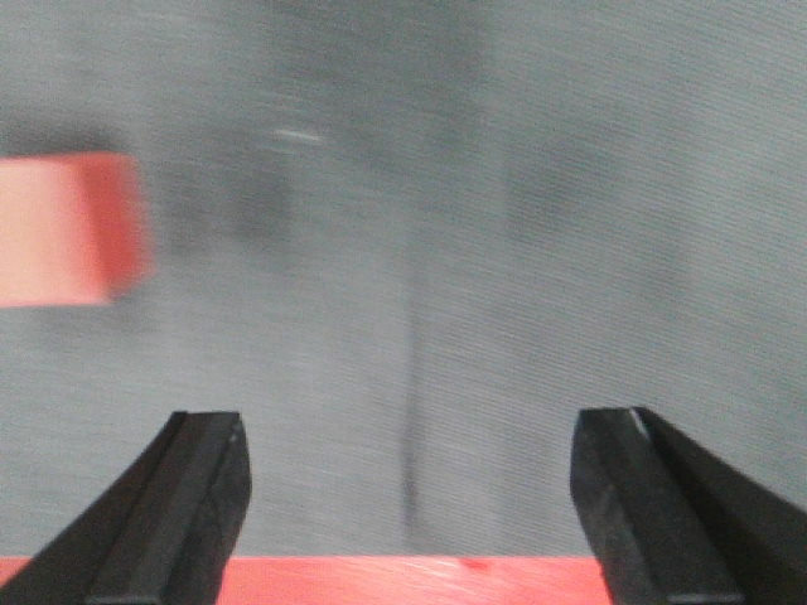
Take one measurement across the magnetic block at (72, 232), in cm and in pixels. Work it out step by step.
Actual span ≈ 3.6 cm
Edges: (70, 153), (74, 304)
Span in pixels = √((74 - 70)² + (304 - 153)²) = 151 px
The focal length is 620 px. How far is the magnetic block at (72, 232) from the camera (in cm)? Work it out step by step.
Depth = focal length · actual span / span in pixels = 620 · 3.6 / 151 = 14.8 cm
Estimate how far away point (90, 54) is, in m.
0.173
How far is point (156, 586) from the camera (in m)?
0.081
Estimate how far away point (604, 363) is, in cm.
19.5
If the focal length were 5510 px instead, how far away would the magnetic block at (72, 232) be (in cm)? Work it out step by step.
Depth = focal length · actual span / span in pixels = 5510 · 3.6 / 151 = 131.4 cm
